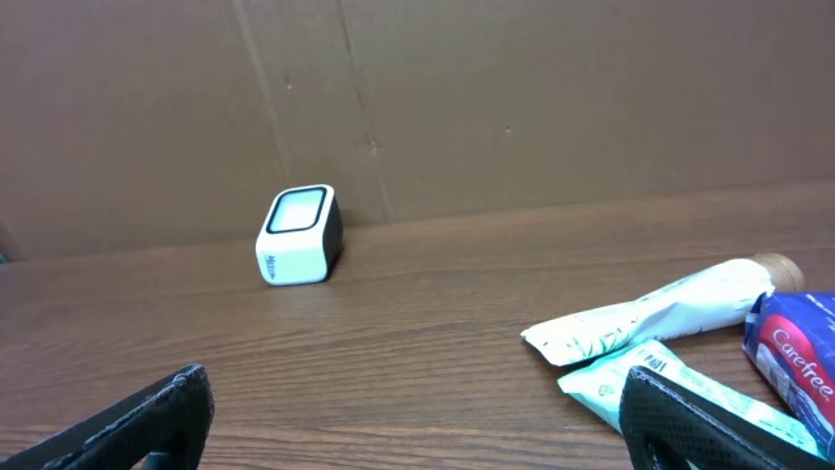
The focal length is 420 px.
Input: How close are the fingertips to the white scanner, distance-wise?
Output: 44.8 centimeters
Input: How far left or right should I steer the arm to line up with the purple packet?
Output: 22.6 centimeters right
Input: How far must you still advance to be level with the purple packet?
Output: 12.6 centimeters
